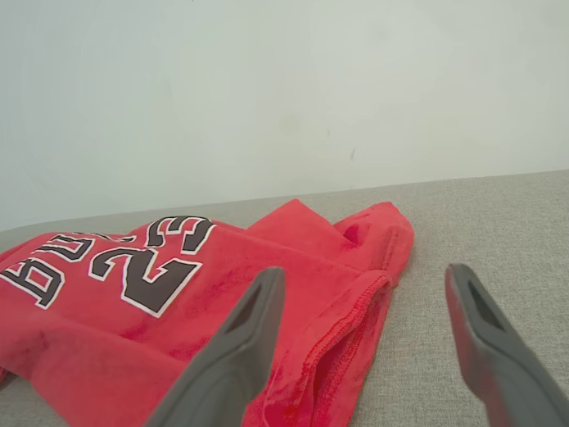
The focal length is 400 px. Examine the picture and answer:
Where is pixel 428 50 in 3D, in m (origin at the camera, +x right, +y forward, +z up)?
(0.201, 0.562, 0.229)

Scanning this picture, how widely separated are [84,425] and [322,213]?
27.3cm

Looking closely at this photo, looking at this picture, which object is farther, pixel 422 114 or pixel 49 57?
pixel 49 57

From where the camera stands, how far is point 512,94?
1.780ft

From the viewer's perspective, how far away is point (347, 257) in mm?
282

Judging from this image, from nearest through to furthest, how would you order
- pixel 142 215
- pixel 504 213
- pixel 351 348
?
pixel 351 348
pixel 504 213
pixel 142 215

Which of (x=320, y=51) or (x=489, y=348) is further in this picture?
(x=320, y=51)

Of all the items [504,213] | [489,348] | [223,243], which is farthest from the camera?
[504,213]

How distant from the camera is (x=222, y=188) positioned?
0.760 metres

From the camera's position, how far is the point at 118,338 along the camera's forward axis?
0.246 meters

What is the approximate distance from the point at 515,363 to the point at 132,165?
79.6cm

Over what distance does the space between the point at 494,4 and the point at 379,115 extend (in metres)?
0.209

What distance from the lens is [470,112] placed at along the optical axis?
0.572 metres

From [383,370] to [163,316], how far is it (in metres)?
0.143

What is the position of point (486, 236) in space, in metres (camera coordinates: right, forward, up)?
(0.163, 0.301, -0.016)

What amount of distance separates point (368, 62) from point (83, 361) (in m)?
0.516

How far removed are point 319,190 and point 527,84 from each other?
1.175 ft

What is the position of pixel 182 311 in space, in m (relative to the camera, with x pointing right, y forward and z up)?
(-0.064, 0.271, -0.063)

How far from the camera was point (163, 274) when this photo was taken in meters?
0.291

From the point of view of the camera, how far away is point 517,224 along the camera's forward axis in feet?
1.008

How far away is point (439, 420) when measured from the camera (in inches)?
6.94

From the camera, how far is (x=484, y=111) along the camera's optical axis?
1.852 ft

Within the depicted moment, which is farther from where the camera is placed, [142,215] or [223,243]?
[142,215]
